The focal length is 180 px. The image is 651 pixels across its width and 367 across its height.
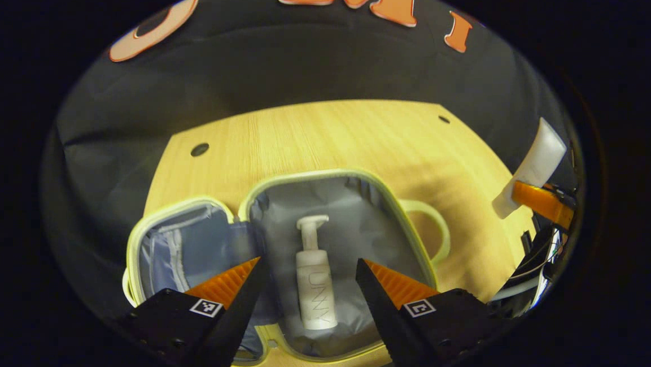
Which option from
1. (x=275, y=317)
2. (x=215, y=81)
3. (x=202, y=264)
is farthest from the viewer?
(x=215, y=81)

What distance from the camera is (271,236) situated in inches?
10.51

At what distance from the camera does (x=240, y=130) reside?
462mm

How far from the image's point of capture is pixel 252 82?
396 mm

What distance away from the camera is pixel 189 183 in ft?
1.081

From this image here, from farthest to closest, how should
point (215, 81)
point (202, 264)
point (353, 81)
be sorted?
point (353, 81) > point (215, 81) > point (202, 264)

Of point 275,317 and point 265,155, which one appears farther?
point 265,155

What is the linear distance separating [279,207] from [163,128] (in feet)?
1.690

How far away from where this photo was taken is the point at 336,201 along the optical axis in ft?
1.014

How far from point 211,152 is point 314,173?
307 mm

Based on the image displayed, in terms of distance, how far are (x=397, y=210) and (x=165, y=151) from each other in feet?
2.116

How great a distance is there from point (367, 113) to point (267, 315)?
0.617 meters

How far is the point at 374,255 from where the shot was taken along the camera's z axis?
24.7 cm

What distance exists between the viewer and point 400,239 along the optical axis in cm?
23.5

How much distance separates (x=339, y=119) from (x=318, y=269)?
1.518 feet

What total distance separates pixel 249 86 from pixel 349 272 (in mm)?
543

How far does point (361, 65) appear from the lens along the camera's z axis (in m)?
0.420

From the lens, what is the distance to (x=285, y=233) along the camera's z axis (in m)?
0.275

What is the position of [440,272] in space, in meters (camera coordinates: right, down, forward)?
(0.206, 0.170, 0.231)

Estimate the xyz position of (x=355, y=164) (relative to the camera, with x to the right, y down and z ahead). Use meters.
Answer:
(0.066, -0.047, 0.394)

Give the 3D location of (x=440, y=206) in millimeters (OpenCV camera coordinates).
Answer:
(243, 50, 322)

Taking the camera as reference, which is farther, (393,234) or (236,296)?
(393,234)

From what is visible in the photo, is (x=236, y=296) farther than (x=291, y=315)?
No
